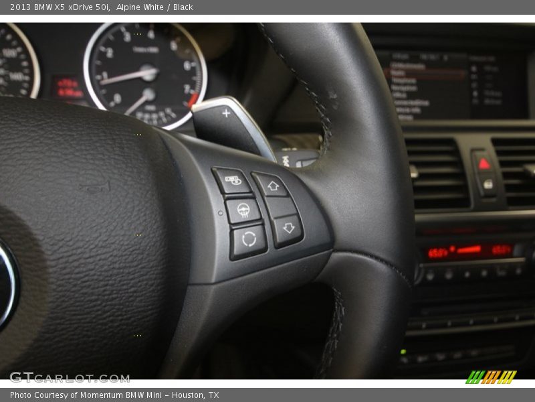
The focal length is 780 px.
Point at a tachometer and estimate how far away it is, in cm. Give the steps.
Pixel: (145, 72)
Endpoints: (85, 55), (205, 88)
Apparent span = √((205 - 85)² + (88 - 55)²) = 124 px
Physical span ≈ 11.3 cm
Distance from the camera = focal length · physical span / apparent span = 780 · 11.3 / 124 = 71.1 cm
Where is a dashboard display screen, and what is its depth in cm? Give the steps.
Pixel: (455, 85)
Endpoints: (387, 80), (526, 89)
Apparent span = √((526 - 387)² + (89 - 80)²) = 139 px
Physical span ≈ 13.1 cm
Distance from the camera = focal length · physical span / apparent span = 780 · 13.1 / 139 = 73.5 cm
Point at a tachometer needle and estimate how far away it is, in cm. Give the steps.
Pixel: (130, 76)
Endpoints: (98, 82), (158, 70)
Apparent span = √((158 - 98)² + (82 - 70)²) = 61 px
Physical span ≈ 5.6 cm
Distance from the camera = focal length · physical span / apparent span = 780 · 5.6 / 61 = 71.6 cm
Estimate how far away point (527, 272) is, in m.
0.612
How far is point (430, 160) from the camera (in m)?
0.632
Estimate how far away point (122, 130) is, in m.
0.391
